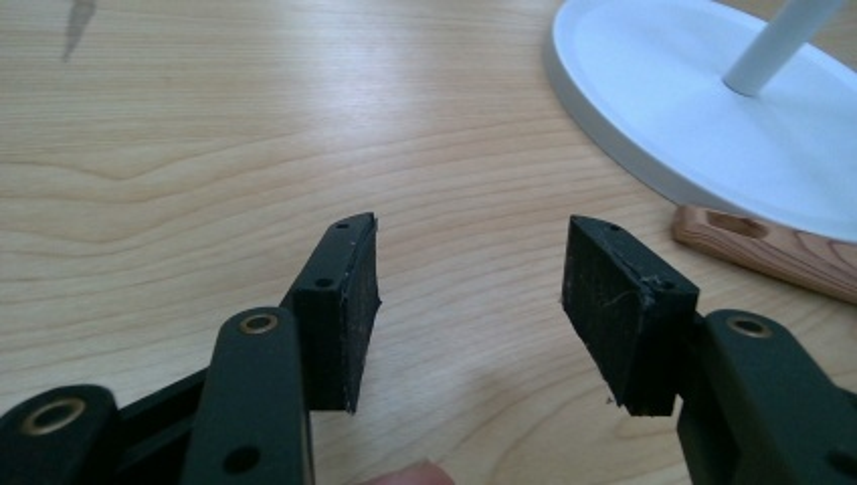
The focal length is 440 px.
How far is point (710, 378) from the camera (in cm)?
6.3
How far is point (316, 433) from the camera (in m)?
0.107
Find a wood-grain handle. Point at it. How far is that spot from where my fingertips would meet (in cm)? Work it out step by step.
Where the fingertips would meet: pixel (466, 271), depth ~ 11.4 cm
Wood-grain handle: pixel (811, 259), depth ~ 15.4 cm
Ahead = object depth - fingertip depth = 15.4 - 11.4 = 4.0 cm
Right of the fingertips ~ 12.6 cm
Down from the fingertips ~ -0.1 cm
Distance = sqrt(ahead**2 + right**2 + down**2) = sqrt(4.0**2 + 12.6**2 + (-0.1)**2) = 13.2 cm
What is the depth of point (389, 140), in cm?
17.3
